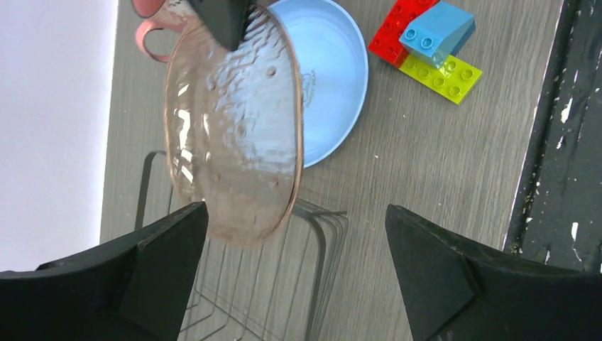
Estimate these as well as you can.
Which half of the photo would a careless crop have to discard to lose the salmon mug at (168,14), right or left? left
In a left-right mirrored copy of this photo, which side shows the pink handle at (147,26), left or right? right
